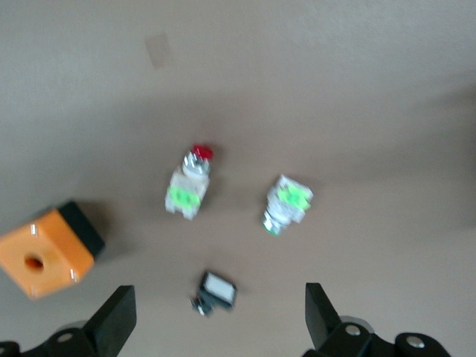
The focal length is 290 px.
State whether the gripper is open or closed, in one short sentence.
The gripper is open.
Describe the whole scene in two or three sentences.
Several small objects lie spread out on a plain greyish surface, seen from above. Two are whitish with bright green patches, one of them with a red end, and there is a small dark object with a pale panel, plus a larger orange and black block-like object at the left. Two black gripper fingers reach in from the bottom edge.
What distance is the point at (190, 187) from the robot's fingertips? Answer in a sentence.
From the end effector fingertips to the point at (190, 187) it is 16.6 centimeters.
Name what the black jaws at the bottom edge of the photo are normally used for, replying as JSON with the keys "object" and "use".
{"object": "gripper fingers", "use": "grasping and holding objects"}
